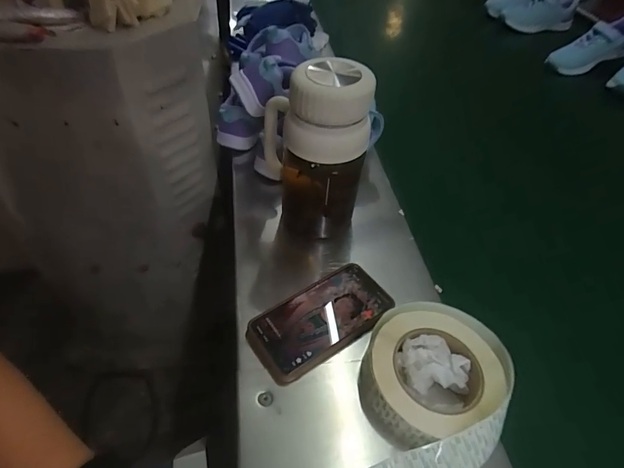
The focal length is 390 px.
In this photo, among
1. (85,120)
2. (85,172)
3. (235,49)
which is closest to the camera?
(85,120)

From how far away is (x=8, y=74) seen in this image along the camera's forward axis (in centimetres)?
48.2

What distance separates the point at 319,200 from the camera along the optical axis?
1.585 feet

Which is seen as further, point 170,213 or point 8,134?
point 170,213

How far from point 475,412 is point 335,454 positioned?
4.94 inches

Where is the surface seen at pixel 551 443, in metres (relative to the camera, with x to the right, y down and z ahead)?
(0.238, 0.210, 0.420)

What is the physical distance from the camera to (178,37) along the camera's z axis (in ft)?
1.780

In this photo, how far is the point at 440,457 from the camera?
1.101ft

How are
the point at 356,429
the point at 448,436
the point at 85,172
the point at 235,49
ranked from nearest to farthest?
the point at 448,436
the point at 356,429
the point at 85,172
the point at 235,49

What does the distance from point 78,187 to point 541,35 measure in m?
1.208

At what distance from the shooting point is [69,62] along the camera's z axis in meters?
0.473

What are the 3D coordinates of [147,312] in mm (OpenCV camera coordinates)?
(-407, 190, 917)

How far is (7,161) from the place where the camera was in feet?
1.906

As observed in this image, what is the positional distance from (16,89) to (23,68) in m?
0.039

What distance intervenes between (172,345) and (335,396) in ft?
2.688

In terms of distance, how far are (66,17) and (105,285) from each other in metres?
0.560

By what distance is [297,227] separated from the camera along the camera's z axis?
53.3 centimetres

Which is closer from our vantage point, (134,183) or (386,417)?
(386,417)

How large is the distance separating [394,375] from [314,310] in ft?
0.362

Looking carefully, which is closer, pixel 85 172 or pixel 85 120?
pixel 85 120

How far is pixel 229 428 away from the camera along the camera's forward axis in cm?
105.0

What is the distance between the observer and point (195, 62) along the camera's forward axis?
1.885 feet

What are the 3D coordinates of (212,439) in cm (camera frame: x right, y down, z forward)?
(-27.2, 55.0, 102.9)
